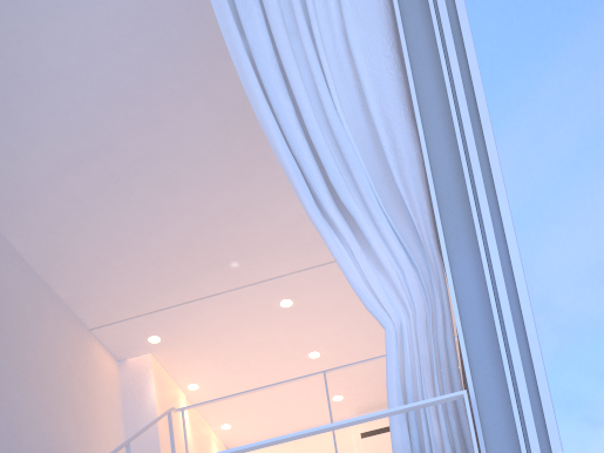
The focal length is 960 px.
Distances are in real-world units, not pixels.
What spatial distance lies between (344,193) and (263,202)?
1.85m

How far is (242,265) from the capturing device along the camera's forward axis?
15.2 ft

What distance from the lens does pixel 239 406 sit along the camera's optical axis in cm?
551

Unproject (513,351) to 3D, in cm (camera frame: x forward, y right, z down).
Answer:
(205, 43, 23)

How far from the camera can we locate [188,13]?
3.70 metres

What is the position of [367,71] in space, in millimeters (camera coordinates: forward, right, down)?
(2721, 166, -343)

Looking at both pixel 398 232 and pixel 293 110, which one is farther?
pixel 293 110

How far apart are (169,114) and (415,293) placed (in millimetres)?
1859

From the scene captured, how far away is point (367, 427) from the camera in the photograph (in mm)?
5649

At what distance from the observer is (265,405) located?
218 inches

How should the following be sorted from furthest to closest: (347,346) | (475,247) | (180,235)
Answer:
(347,346) → (180,235) → (475,247)

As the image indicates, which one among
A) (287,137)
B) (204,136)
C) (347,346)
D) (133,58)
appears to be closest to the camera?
(287,137)

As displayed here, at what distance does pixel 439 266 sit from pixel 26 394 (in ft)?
7.27

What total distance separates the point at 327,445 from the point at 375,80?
130 inches

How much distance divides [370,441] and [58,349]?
193 centimetres

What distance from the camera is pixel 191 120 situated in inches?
158

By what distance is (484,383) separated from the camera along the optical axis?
2103 mm

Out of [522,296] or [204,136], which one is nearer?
[522,296]

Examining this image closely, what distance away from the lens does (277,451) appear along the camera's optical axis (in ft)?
18.9

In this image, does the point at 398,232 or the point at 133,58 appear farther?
the point at 133,58

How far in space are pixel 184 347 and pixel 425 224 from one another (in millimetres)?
2803

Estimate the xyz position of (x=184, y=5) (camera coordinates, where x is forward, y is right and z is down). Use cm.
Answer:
(367, -35, -62)

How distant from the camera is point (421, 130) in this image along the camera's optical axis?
2.44 meters
